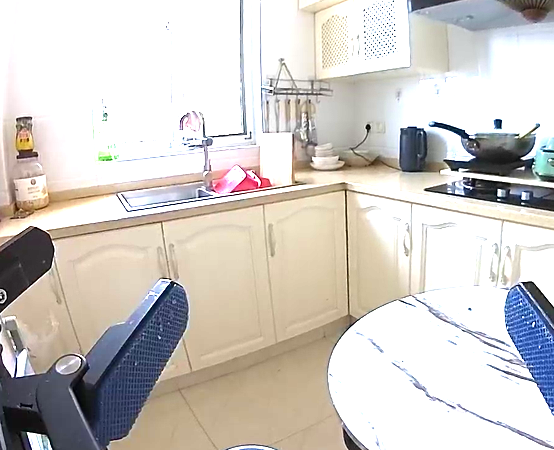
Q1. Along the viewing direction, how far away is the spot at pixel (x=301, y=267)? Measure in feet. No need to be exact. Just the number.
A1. 5

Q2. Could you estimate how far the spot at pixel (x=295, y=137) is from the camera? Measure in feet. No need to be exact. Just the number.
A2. 7

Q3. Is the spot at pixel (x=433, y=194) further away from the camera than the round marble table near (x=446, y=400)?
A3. yes

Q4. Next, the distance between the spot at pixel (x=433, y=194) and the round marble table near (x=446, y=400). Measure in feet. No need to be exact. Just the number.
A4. 3

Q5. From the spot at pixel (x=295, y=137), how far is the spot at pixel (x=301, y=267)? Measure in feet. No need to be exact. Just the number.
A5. 3

